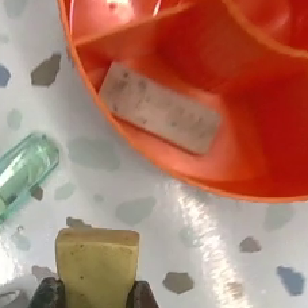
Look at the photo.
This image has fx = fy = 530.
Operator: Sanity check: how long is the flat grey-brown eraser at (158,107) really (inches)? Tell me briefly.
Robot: It comes to about 2.1 inches.
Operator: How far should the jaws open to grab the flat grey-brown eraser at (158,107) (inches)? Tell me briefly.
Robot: Best guess: 0.8 inches.
